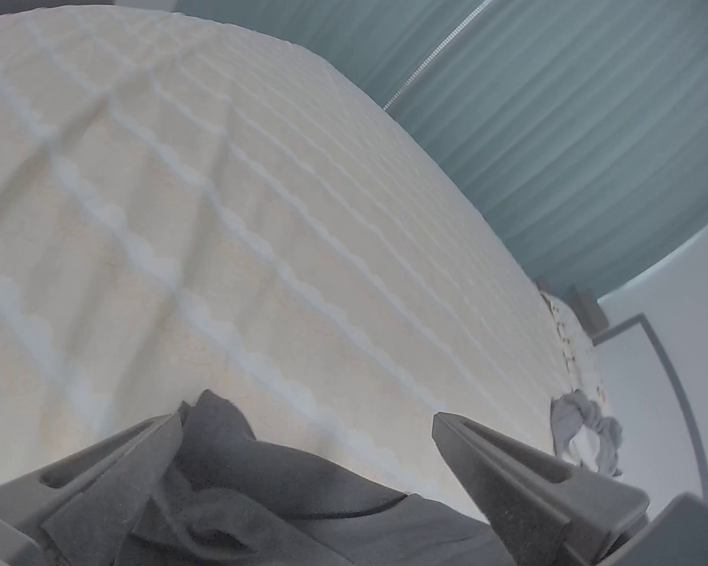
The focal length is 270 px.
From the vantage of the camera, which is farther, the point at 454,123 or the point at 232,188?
the point at 454,123

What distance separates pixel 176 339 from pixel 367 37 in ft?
5.285

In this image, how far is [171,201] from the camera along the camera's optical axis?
156mm

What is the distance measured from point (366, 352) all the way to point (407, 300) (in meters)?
0.107

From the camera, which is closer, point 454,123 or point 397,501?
point 397,501

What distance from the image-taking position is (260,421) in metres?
0.133

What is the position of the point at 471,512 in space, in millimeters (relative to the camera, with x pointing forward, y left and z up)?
(204, -120, -211)

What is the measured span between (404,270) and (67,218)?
32.5cm

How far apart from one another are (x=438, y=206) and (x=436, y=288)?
341 mm

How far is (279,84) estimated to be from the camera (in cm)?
42.0

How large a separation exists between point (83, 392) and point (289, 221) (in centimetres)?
19.9

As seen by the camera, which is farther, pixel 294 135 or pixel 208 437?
pixel 294 135

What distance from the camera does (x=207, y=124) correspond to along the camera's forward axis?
0.223 meters

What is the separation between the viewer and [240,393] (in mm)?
134

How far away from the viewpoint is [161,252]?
136mm

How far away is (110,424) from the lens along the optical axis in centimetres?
8.0

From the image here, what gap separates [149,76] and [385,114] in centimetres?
97.3

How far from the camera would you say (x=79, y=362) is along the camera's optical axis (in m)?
0.082

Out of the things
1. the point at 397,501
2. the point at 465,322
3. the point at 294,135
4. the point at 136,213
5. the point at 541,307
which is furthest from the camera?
the point at 541,307

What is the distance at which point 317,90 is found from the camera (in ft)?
1.843

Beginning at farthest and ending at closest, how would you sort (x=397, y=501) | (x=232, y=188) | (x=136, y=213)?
(x=232, y=188), (x=397, y=501), (x=136, y=213)

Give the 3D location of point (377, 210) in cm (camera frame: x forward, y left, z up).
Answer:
(37.7, -3.4, 10.0)

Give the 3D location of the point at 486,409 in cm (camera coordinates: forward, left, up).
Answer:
(31.3, -16.9, -15.4)
